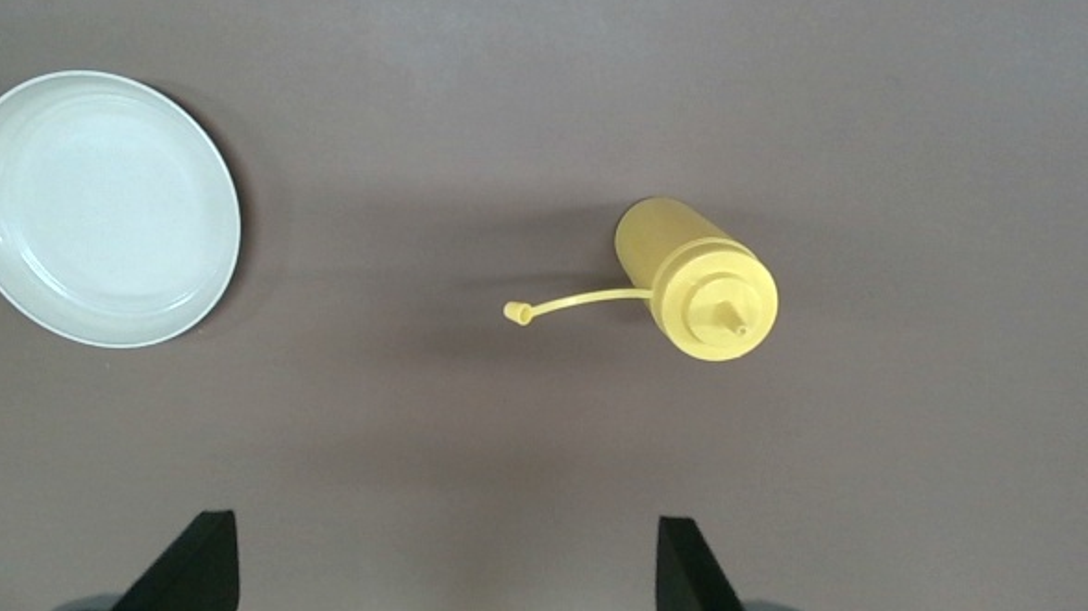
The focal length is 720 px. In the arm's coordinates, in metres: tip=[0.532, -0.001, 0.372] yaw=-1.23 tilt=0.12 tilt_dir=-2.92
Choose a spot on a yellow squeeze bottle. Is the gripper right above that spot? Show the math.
Yellow squeeze bottle: pixel (711, 297)
Spot straight below the gripper: (487, 235)
Gap right in the picture ≈ 0.117 m
Gap up in the picture ≈ -0.002 m
Picture right, in the arm's axes = (cos(yaw), sin(yaw)) = (cos(-1.23), sin(-1.23)) = (0.334, -0.942)
Picture up, in the arm's axes = (-sin(yaw), cos(yaw)) = (0.942, 0.334)
Move = gap right × picture right + gap up × picture up = 0.117 × (0.334, -0.942) + (-0.002) × (0.942, 0.334) = (0.037, -0.111) m
Goal = tip + move = (0.532, -0.001) + (0.037, -0.111) = (0.569, -0.112) m
Length of the move = √(0.037² + (-0.111)²) = 0.117 m
Lined up (within 0.02 m)? 0.117 ≥ 0.02, so no
